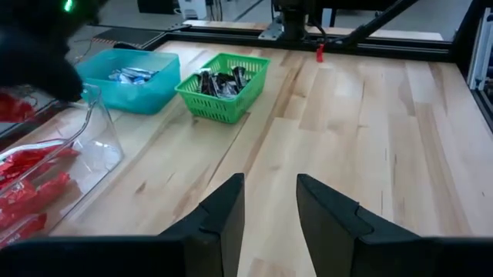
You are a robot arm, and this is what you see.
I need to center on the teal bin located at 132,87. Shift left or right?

Hmm, left.

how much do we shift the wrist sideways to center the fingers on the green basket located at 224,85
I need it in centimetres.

Around 5.4 cm to the left.

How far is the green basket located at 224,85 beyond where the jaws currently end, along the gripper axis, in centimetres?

Approximately 34.8 cm.

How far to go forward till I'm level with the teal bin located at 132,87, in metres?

The teal bin located at 132,87 is 0.321 m ahead.

